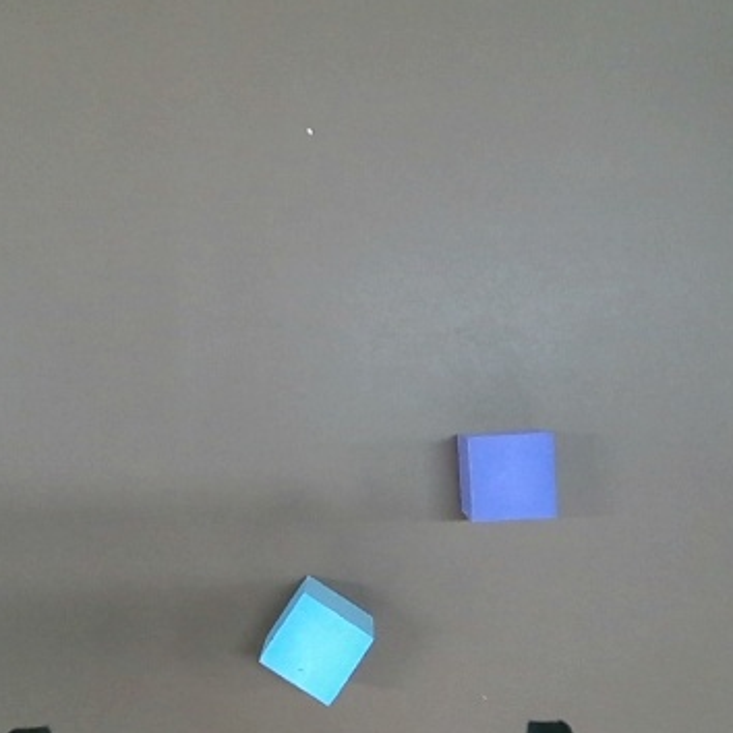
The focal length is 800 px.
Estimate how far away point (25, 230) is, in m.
0.606
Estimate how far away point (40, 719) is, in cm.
62.7
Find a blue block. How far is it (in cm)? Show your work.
Location: (319, 640)
Endpoints: (293, 682), (345, 599)
Span in pixels = √((345 − 293)² + (682 − 599)²) = 98 px
Physical span ≈ 6.9 cm
Distance from the camera = focal length × physical span / span in pixels = 800 × 6.9 / 98 = 56.3 cm
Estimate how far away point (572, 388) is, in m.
0.609
